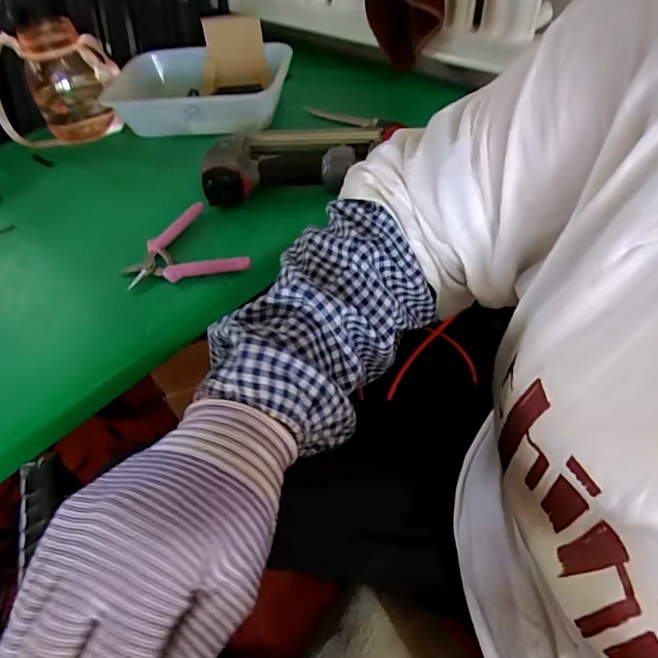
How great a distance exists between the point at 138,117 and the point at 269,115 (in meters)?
0.202

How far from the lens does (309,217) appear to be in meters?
0.584

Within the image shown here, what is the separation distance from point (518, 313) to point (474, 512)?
15.7 centimetres

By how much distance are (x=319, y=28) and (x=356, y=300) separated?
0.753 metres

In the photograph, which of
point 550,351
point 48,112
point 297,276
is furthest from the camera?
point 48,112

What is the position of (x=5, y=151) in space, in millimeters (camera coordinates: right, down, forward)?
(-505, -277, 734)

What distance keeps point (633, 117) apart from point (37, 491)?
0.328 meters

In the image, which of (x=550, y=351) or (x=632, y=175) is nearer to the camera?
(x=632, y=175)

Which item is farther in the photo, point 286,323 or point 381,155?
point 381,155

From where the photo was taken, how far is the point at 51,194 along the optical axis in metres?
0.673

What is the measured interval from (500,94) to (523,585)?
11.72 inches

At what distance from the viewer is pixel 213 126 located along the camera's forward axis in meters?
0.711

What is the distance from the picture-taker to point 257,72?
79.6cm

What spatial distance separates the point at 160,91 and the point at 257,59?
7.56 inches

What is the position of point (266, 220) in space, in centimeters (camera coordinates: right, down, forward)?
(-7.8, -13.5, 58.3)

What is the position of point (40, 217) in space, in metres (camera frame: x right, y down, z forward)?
(-0.396, -0.153, 0.645)

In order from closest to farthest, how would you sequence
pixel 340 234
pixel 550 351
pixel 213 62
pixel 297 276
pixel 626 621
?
1. pixel 626 621
2. pixel 550 351
3. pixel 297 276
4. pixel 340 234
5. pixel 213 62

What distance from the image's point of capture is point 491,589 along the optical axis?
0.318 m

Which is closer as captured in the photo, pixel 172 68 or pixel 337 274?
pixel 337 274

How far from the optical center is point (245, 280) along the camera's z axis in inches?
21.15

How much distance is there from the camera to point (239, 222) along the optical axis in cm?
58.4

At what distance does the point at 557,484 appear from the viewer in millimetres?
239

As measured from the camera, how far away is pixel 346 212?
12.56 inches
